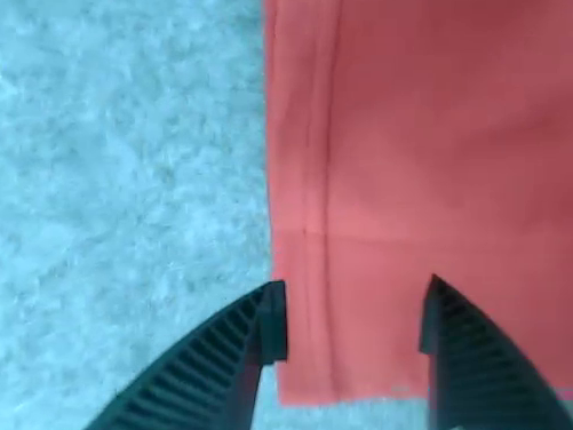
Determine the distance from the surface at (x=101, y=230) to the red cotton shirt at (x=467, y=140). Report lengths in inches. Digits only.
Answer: 5.0
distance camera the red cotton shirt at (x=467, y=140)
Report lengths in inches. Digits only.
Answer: 6.4
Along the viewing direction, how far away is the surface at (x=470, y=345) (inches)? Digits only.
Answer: 4.0
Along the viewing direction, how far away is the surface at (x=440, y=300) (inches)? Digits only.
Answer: 4.7
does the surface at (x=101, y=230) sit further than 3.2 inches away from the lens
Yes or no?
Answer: Yes
